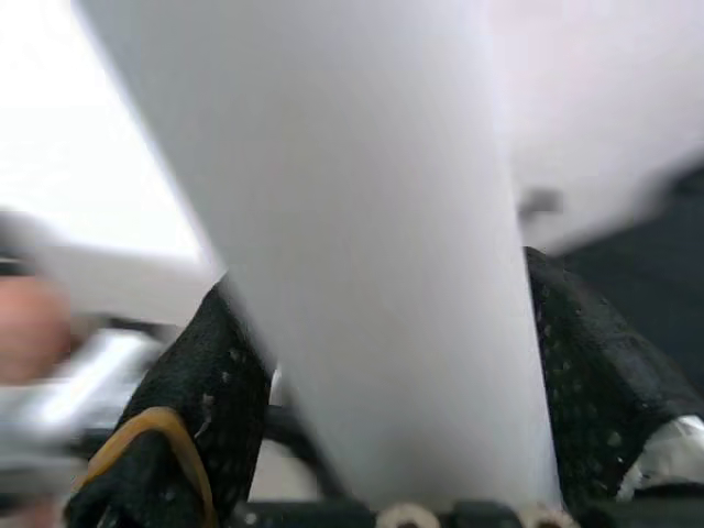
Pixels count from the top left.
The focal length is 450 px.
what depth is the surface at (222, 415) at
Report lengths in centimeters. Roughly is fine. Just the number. 6
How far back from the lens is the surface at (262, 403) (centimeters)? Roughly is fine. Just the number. 7
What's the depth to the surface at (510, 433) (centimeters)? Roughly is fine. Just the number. 6
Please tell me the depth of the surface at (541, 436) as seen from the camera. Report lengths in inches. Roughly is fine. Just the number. 3
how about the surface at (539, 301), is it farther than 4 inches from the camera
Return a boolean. false
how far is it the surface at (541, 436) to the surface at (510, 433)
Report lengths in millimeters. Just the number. 6
